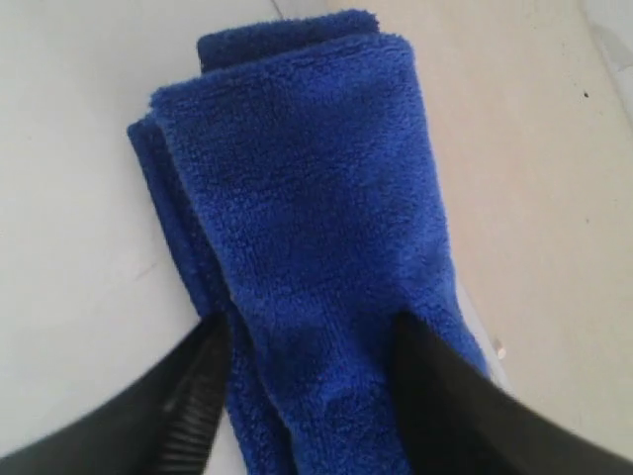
I need to point straight at the blue cloth near (289, 167). How much left/right, how much up/down? Answer in meters. A rough figure will do. -> 0.00 meters left and 0.05 meters up
Depth reading at the blue cloth near (289, 167)? Answer in meters. A rough figure will do. -> approx. 0.10 meters
